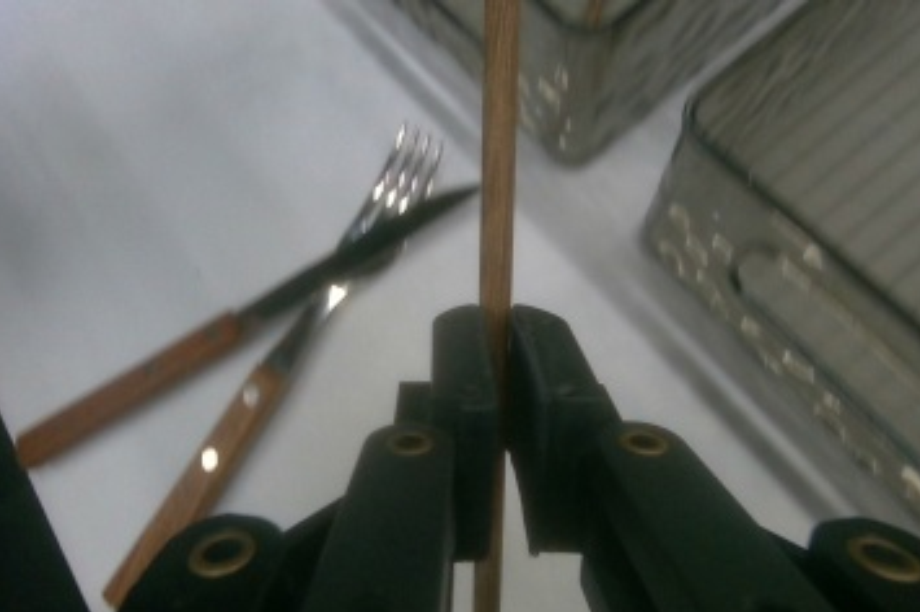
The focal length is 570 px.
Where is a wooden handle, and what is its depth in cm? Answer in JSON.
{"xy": [211, 341], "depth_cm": 21.0}
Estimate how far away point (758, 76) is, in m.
0.155
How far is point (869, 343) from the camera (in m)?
0.132
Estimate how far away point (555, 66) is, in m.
0.162
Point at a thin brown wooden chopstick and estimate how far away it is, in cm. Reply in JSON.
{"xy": [493, 175], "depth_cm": 8.8}
